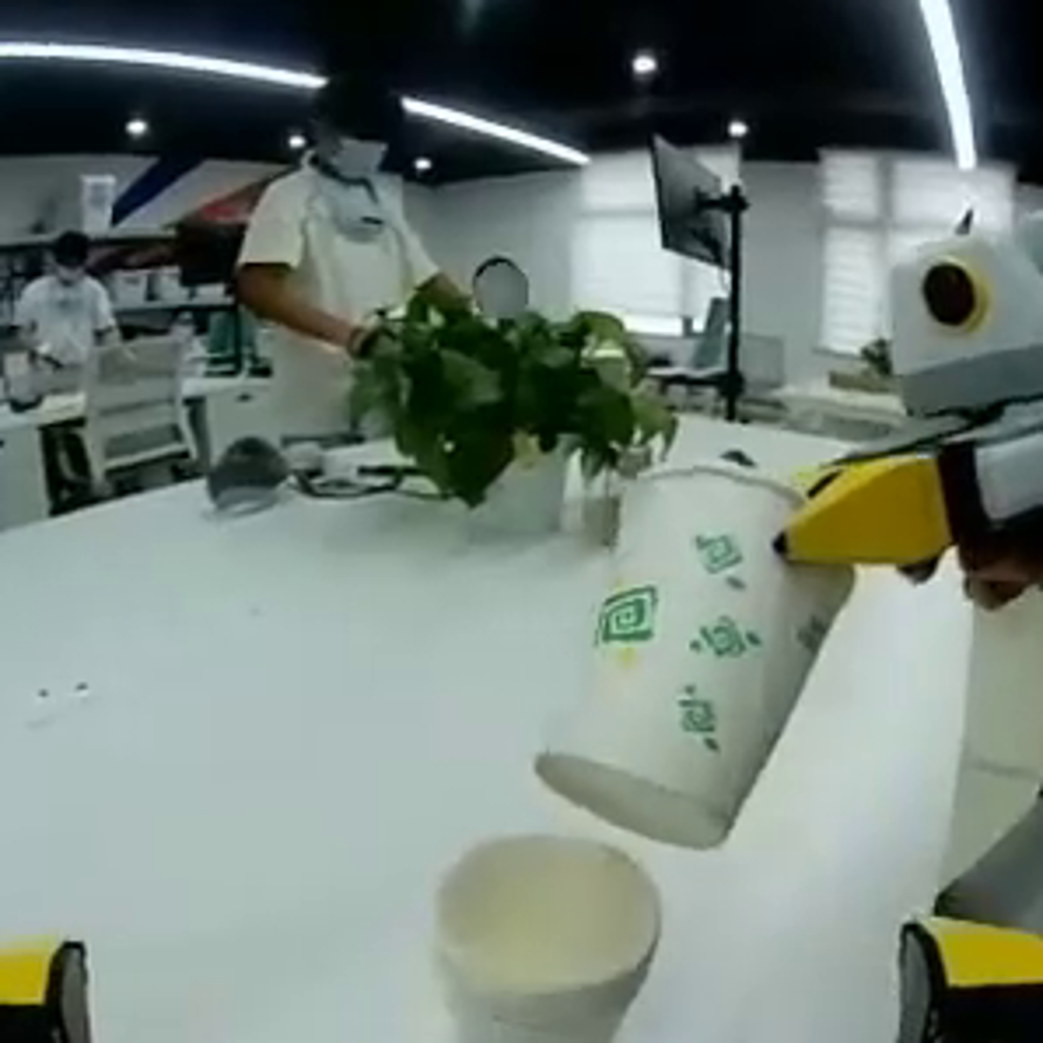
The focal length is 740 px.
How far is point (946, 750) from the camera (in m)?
0.466
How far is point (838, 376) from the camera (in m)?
3.754
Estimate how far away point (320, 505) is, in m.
1.080
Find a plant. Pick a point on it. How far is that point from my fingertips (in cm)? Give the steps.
Where the fingertips would meet: pixel (471, 883), depth: about 12.4 cm
Plant: pixel (474, 390), depth: about 79.6 cm
Ahead = object depth - fingertip depth = 79.6 - 12.4 = 67.2 cm
Right of the fingertips: about -1.0 cm
Down from the fingertips: about -27.9 cm
Total distance = sqrt(ahead^2 + right^2 + down^2) = sqrt(67.2^2 + (-1.0)^2 + (-27.9)^2) = 72.8 cm
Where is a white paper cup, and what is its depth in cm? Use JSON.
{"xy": [551, 922], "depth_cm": 21.8}
